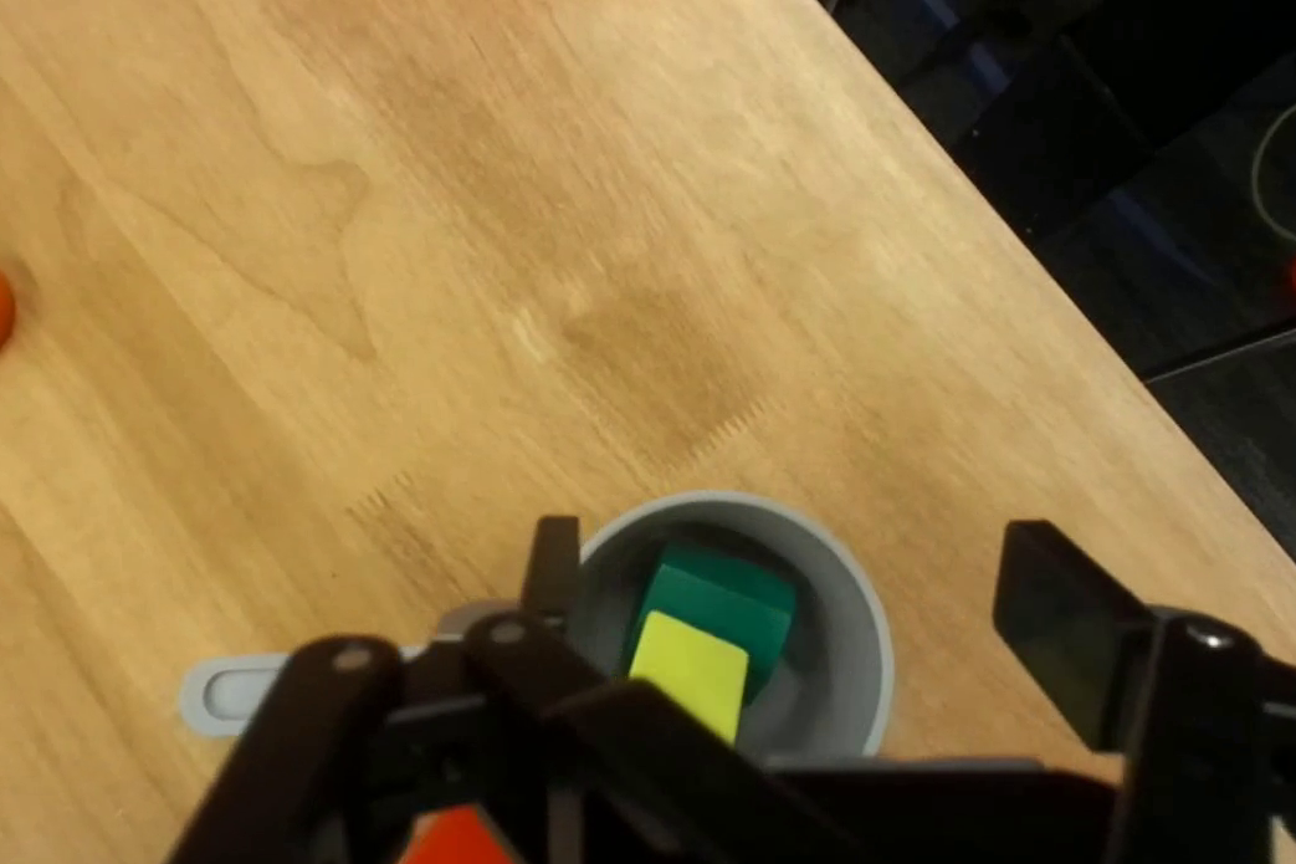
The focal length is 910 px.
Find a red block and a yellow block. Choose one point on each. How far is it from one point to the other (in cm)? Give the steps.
Red block: pixel (457, 857), depth ~ 23.5 cm
Yellow block: pixel (693, 666), depth ~ 22.4 cm
Offset across the image ~ 7.9 cm
Depth offset = 23.5 - 22.4 = 1.1 cm
Straight-line distance = sqrt(offset across the image**2 + depth offset**2) = sqrt(7.9**2 + 1.1**2) = 8.0 cm
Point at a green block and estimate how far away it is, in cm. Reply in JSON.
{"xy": [720, 604], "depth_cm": 23.5}
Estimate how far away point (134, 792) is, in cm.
26.6
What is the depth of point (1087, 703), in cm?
13.4
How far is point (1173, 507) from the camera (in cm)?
28.6
